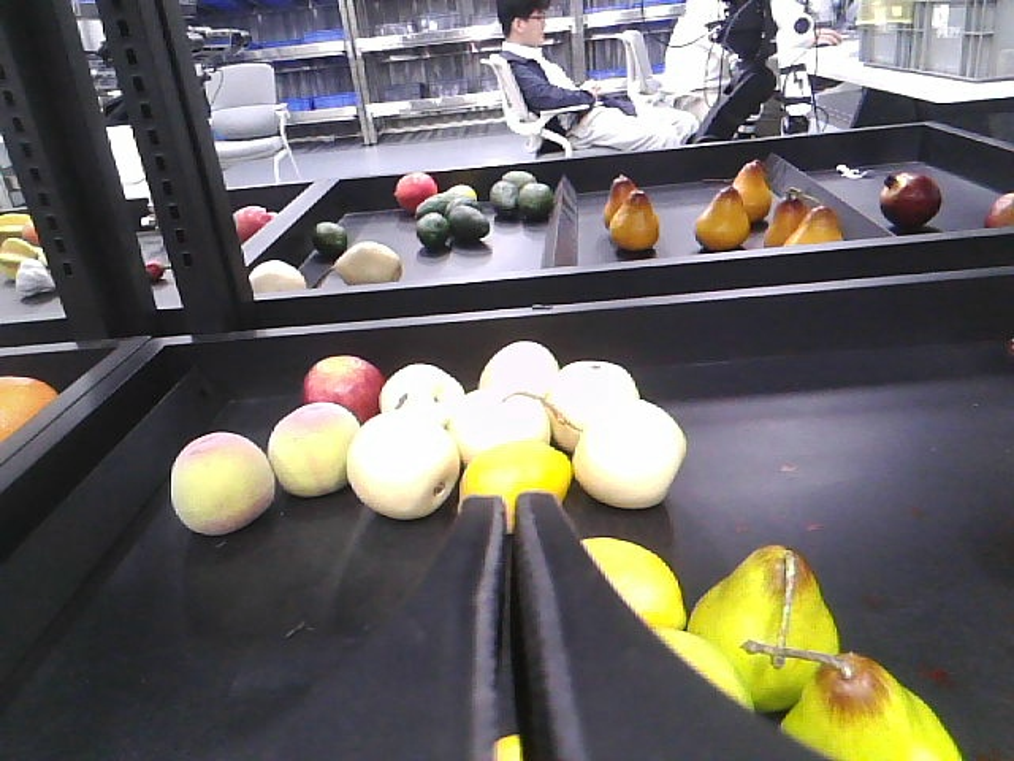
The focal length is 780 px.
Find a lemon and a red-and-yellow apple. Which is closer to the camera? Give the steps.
Lemon: pixel (639, 574), depth ≈ 44.0 cm
Red-and-yellow apple: pixel (224, 476), depth ≈ 59.3 cm
Compare the depths: 44.0 < 59.3
Closer: lemon
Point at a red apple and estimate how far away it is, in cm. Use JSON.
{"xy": [910, 197], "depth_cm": 109.0}
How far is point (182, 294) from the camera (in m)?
0.83
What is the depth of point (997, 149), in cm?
124.7
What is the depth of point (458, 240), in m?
1.31
